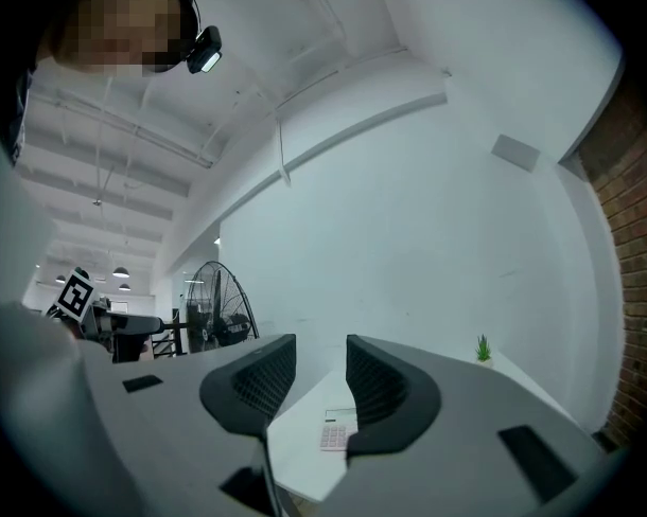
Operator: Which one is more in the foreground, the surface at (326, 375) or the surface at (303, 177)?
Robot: The surface at (326, 375).
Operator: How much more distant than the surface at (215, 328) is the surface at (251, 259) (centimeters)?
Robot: 49.8 cm.
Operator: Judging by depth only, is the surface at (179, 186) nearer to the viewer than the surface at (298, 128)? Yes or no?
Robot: No.
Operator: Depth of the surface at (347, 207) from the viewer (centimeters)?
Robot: 87.3 cm.
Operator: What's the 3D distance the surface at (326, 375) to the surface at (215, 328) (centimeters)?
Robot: 64.9 cm.
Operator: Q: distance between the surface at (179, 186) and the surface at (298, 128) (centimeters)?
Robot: 360.3 cm.
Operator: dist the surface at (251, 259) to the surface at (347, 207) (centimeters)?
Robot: 85.1 cm.
